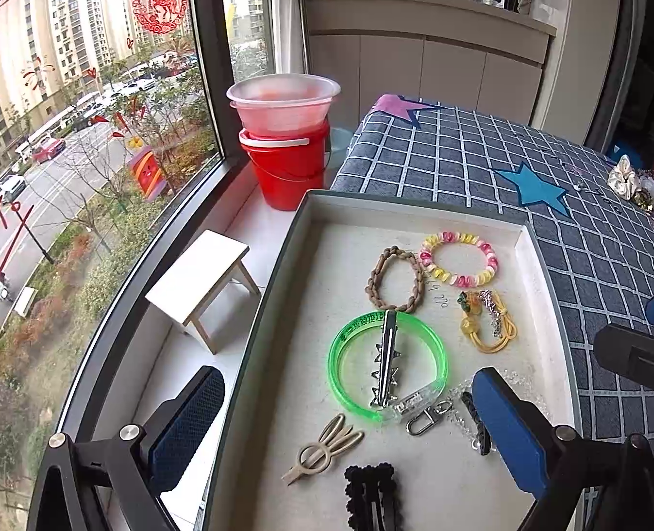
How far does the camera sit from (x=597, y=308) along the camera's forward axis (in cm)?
20.0

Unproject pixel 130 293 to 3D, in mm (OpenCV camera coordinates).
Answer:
(-563, 71, 720)

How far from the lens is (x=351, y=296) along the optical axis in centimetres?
22.5

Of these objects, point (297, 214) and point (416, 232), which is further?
point (416, 232)

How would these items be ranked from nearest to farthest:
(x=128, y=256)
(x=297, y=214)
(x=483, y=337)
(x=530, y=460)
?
(x=530, y=460) → (x=483, y=337) → (x=297, y=214) → (x=128, y=256)

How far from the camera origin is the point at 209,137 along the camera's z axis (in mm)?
1048

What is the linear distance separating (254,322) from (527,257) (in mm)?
232

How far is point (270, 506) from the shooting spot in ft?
0.427

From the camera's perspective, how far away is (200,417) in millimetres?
85

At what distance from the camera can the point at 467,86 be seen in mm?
1110

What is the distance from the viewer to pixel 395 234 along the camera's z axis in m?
0.266

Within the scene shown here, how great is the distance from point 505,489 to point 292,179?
1068 mm

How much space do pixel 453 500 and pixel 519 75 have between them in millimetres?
1558

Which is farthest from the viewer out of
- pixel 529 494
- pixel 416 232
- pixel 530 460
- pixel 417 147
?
pixel 417 147

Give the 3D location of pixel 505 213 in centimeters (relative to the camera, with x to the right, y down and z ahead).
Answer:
(19.9, -6.2, 29.0)

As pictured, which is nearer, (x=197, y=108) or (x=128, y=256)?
(x=128, y=256)

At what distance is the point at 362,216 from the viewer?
0.880 ft

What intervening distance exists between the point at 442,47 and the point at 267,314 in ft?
4.629

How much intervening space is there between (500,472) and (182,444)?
0.582 ft

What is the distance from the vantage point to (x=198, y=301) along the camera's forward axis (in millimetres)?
689

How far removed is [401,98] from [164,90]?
721 millimetres

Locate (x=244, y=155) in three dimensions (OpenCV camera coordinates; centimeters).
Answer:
(-35.2, -46.8, 118.3)

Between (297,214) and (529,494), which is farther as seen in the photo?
(297,214)
